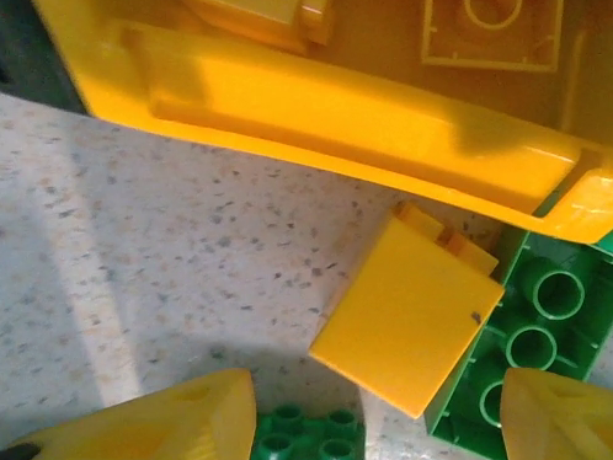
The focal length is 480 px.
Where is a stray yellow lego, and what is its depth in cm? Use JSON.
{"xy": [406, 315], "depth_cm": 11.3}
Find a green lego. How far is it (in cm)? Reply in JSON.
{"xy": [537, 346], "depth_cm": 12.7}
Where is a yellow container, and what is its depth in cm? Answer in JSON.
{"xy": [345, 129], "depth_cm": 10.1}
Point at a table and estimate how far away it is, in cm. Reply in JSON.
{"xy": [124, 235], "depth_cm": 14.5}
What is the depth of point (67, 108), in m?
0.109
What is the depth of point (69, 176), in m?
0.143
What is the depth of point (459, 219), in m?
0.142
